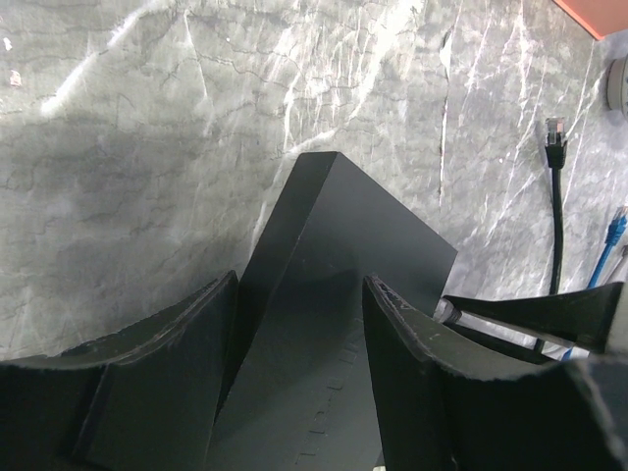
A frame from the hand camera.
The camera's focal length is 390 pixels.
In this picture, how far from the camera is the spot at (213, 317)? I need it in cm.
Its depth is about 12.0 cm.
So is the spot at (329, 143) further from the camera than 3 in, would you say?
Yes.
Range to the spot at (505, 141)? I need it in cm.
Estimated at 26.6 cm.
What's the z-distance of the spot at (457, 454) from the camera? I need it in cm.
The depth is 6.1 cm.
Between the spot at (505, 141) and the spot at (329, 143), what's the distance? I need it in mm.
Somewhere around 159 mm.
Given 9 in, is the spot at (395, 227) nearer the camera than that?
Yes.
